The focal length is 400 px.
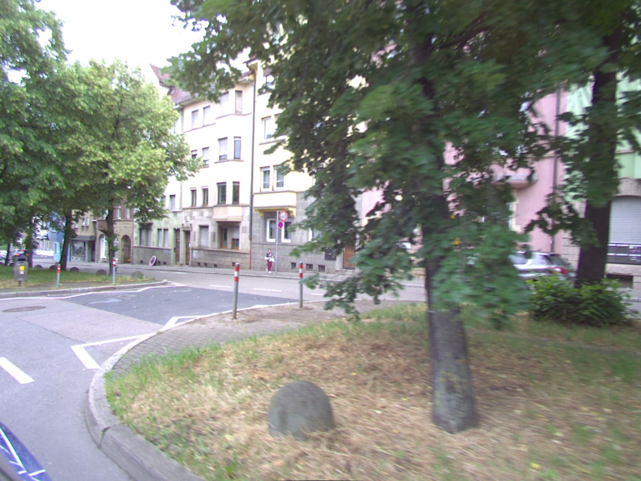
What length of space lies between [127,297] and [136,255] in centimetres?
2959

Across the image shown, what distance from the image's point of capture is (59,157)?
16.1 meters

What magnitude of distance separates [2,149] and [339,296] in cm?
1244

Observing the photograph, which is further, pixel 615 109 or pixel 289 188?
pixel 289 188

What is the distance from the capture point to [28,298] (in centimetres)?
1245

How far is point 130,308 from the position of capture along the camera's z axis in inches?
410

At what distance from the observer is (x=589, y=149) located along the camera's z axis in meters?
4.34

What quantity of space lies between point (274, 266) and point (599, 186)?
2352 centimetres

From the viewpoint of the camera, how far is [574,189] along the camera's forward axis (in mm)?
3456

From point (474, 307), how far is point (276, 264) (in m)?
15.9

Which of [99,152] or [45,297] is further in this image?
[99,152]

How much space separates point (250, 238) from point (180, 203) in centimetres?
1021

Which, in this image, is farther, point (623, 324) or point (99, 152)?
point (99, 152)

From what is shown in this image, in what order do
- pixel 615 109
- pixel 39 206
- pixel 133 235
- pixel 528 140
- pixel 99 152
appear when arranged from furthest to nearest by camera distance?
pixel 133 235 → pixel 99 152 → pixel 39 206 → pixel 615 109 → pixel 528 140

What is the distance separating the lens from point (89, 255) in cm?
4926

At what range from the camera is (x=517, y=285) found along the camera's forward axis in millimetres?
2427

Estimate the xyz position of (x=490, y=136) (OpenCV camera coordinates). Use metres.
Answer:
(1.10, -0.65, 2.57)

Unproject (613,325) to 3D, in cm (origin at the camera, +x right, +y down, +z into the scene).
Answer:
(445, 125, 607)

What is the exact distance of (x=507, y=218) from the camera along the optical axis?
9.80 ft

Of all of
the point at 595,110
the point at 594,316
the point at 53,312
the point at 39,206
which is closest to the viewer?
the point at 595,110

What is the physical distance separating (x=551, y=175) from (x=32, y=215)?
22366 millimetres

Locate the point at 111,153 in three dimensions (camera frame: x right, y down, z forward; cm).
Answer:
(-928, -374, 1778)

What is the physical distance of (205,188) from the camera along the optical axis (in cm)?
3222
